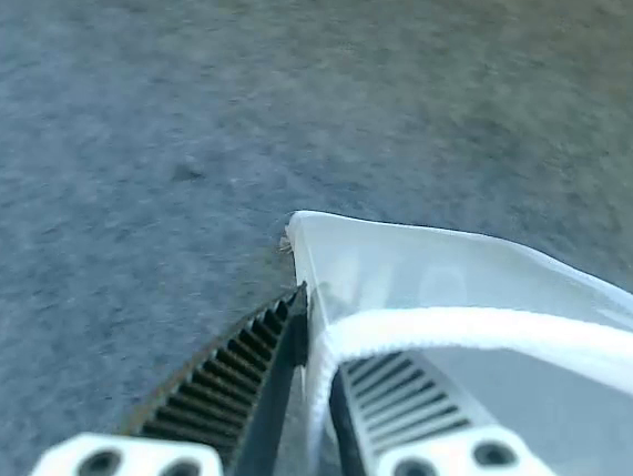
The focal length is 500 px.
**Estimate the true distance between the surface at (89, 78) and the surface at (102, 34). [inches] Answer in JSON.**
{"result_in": 1.5}

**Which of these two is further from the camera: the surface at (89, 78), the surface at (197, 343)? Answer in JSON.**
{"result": "surface at (89, 78)"}

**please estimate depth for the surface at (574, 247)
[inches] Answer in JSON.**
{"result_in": 12.0}

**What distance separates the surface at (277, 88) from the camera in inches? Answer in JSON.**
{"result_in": 13.5}

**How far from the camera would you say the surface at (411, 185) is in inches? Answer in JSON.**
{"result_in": 12.4}

